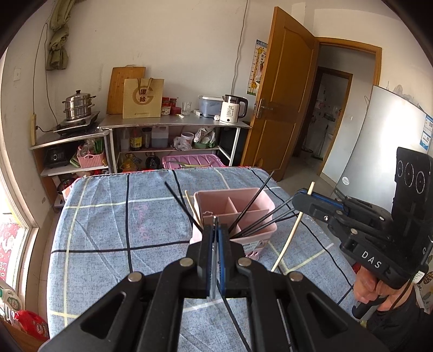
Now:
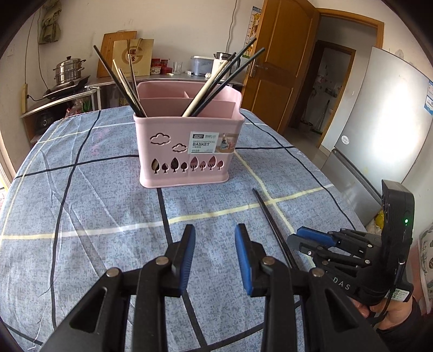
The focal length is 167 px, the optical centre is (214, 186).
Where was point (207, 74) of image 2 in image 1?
[216, 117]
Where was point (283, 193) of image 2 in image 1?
[295, 263]
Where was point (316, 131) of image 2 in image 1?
[317, 157]
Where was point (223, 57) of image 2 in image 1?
[232, 100]
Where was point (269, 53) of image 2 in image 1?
[274, 92]
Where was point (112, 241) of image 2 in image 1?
[192, 317]
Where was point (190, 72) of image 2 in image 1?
[198, 113]
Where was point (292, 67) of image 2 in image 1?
[294, 103]
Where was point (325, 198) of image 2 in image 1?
[326, 259]
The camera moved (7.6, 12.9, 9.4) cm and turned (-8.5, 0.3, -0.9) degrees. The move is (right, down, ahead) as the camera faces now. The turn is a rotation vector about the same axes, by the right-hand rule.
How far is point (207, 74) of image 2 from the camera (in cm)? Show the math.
In image 1: (216, 117)
Lens distortion: too large to triangulate
Estimated depth ≈ 113.0 cm
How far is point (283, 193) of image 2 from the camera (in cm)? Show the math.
In image 1: (295, 263)
Lens distortion: too large to triangulate
Estimated depth ≈ 28.2 cm
